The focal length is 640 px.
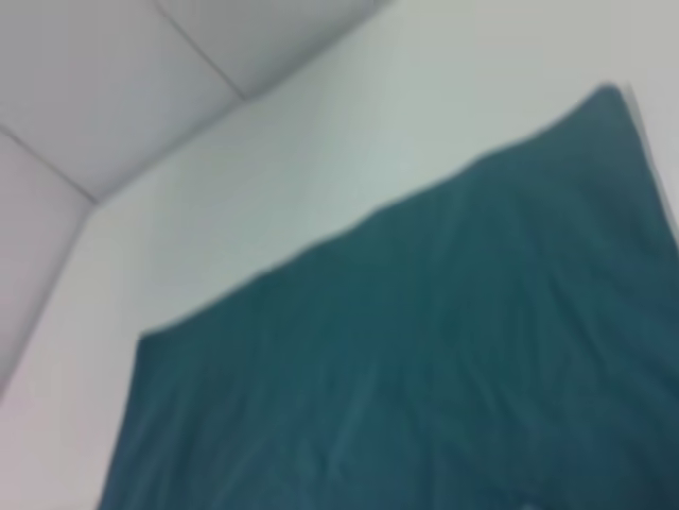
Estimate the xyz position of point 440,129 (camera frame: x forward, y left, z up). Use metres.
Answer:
(0.570, -0.084, 0.113)

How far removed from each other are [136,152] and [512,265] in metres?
0.801

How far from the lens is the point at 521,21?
23.03 inches

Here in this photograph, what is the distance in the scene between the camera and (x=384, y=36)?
76.6 cm

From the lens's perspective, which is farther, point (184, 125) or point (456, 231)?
point (184, 125)

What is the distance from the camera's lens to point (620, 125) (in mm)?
429

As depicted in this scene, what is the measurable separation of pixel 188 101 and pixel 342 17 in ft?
0.903

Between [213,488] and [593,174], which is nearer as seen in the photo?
[593,174]

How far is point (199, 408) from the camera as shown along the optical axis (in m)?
0.555

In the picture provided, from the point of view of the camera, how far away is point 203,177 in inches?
34.94

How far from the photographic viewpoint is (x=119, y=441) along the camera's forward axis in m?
0.608

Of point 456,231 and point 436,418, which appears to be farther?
point 456,231

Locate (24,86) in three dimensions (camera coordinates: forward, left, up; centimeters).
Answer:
(96.6, 47.8, 25.4)

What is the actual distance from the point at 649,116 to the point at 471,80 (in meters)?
0.197

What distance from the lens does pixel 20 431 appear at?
2.555 ft

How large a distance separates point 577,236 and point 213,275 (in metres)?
0.411

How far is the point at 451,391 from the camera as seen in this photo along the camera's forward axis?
1.274 ft

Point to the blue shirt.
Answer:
(423, 383)
